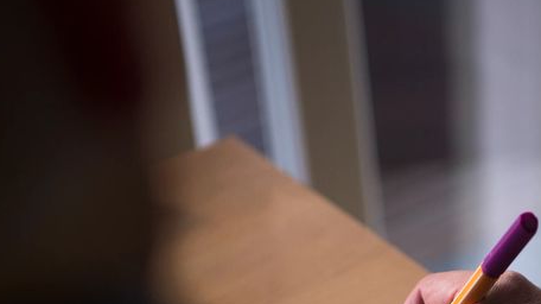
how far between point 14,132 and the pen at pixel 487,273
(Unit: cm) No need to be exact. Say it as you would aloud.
forty-two centimetres
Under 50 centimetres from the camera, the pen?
no
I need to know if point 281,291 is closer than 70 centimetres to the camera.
no
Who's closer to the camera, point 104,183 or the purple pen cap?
point 104,183
